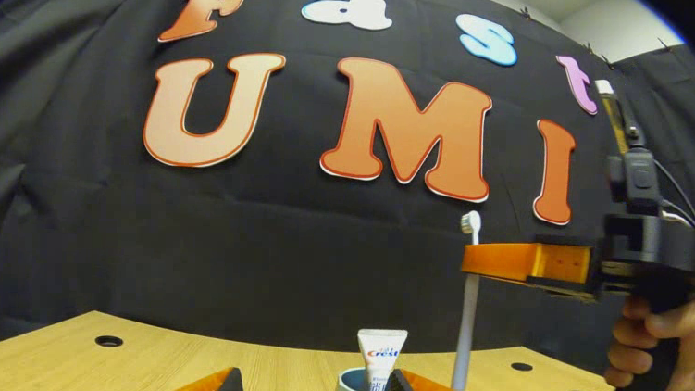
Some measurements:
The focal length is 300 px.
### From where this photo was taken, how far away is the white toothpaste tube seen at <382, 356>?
24.2 centimetres

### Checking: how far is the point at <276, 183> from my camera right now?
57.9 centimetres

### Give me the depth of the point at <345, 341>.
56.9 centimetres

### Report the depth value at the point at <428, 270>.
61.4 centimetres

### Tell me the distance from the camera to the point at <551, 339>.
66.6 centimetres

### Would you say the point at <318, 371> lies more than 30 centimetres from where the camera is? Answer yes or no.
yes

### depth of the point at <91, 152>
51.1 centimetres

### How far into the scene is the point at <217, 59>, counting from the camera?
60.1 centimetres

